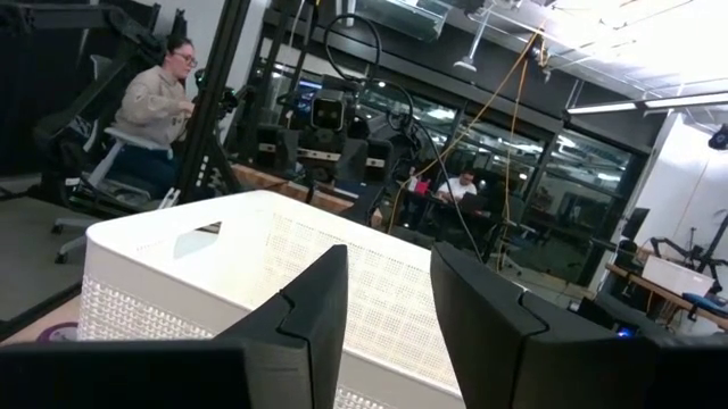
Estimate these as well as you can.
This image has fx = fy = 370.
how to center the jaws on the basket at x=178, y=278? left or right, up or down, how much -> Left 11.5cm, down 5.8cm.
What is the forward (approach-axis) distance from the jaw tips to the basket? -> Roughly 8.6cm.
